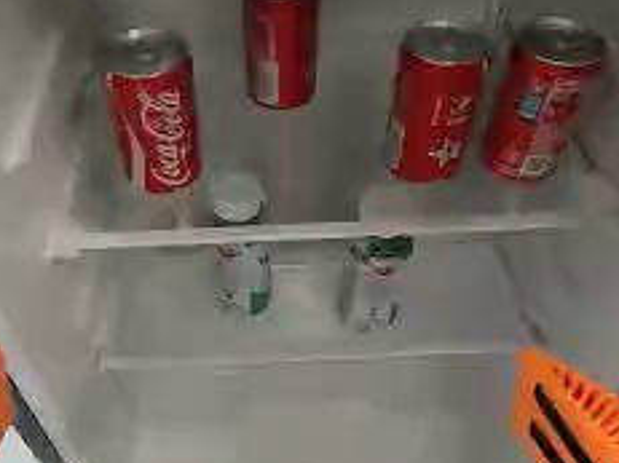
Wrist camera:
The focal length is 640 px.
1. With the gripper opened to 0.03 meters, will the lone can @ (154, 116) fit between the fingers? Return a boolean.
False
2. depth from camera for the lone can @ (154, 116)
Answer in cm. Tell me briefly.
The lone can @ (154, 116) has a depth from the camera of 40.7 centimeters.
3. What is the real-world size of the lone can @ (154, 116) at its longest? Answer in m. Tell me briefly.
The length of the lone can @ (154, 116) is about 0.111 meters.
